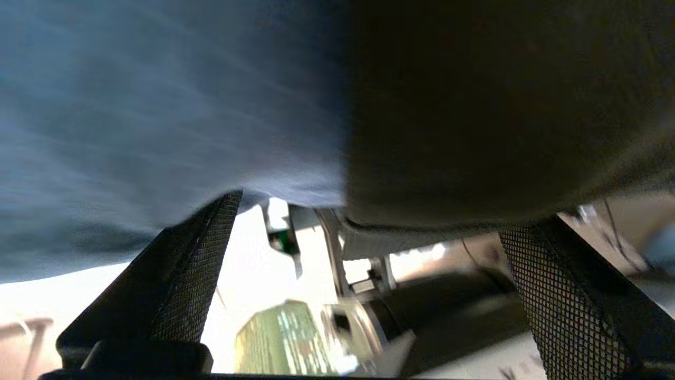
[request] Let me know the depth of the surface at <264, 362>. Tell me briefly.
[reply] About 1064 millimeters from the camera.
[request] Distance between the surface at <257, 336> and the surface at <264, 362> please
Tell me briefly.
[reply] Roughly 108 millimeters in a straight line.
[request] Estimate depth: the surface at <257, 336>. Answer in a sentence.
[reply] I'd estimate 1153 millimeters.
